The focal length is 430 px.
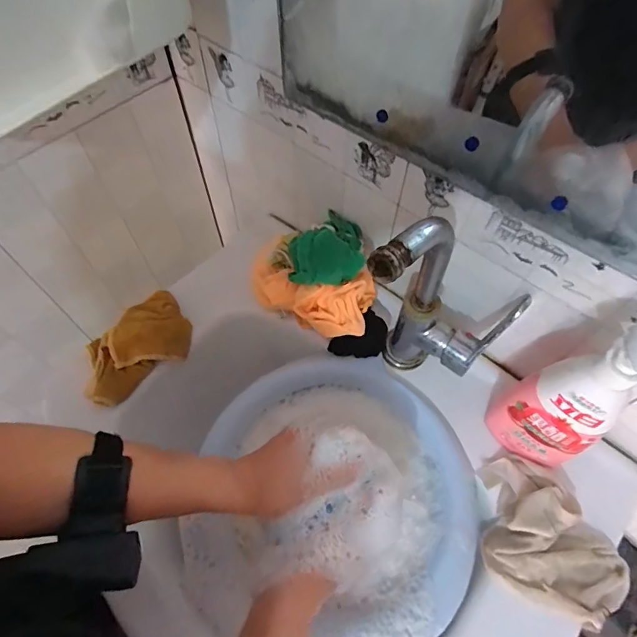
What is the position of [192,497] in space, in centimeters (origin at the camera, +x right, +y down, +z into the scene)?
(-10.1, 14.4, 34.4)

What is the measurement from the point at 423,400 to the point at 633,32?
0.649 meters

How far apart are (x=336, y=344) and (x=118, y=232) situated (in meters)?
0.373

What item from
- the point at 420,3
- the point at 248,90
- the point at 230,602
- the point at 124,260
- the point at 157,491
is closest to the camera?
the point at 157,491

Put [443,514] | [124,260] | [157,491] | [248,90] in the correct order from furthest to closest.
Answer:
[124,260]
[248,90]
[443,514]
[157,491]

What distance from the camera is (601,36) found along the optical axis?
2.159 ft

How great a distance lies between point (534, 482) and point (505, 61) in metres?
0.639

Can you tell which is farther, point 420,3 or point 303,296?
point 420,3

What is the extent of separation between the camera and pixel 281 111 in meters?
0.487

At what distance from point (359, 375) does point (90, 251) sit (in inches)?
16.82

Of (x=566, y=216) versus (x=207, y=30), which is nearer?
(x=566, y=216)

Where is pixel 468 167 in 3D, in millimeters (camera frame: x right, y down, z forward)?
(129, -130, 369)

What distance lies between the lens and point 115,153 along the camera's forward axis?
587 mm

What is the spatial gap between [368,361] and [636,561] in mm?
464

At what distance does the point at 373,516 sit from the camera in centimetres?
33.8

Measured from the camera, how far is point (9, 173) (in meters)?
0.484

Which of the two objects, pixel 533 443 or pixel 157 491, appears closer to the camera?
pixel 157 491

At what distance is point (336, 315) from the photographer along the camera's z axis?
48.7 cm

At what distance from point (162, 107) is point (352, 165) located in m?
0.309

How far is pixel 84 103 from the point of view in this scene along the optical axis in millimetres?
499

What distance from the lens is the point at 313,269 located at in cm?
47.1

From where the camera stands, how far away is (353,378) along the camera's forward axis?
1.731 feet

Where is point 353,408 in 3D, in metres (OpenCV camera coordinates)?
(0.042, 0.109, 0.520)
